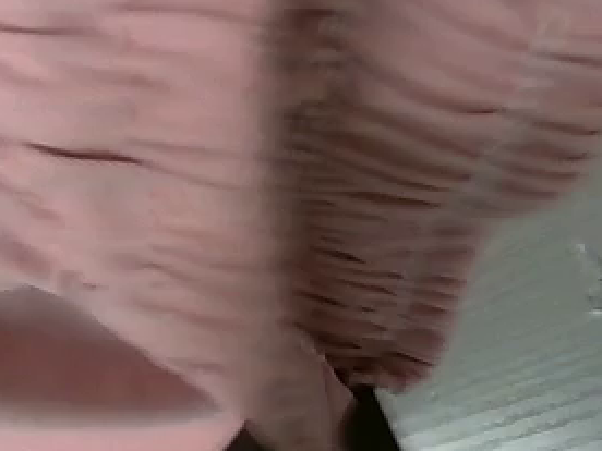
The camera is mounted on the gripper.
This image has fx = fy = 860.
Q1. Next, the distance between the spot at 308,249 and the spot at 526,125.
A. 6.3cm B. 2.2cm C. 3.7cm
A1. C.

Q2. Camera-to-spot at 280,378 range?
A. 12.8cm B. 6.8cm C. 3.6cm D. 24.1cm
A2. A.

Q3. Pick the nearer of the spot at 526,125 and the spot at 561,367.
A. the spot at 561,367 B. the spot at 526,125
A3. B.

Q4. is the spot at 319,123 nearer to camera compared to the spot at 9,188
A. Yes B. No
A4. A.

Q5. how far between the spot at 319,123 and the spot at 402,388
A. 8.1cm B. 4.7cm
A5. B.

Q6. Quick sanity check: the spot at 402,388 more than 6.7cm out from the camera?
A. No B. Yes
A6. B.

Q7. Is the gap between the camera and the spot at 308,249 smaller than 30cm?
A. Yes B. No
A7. A.

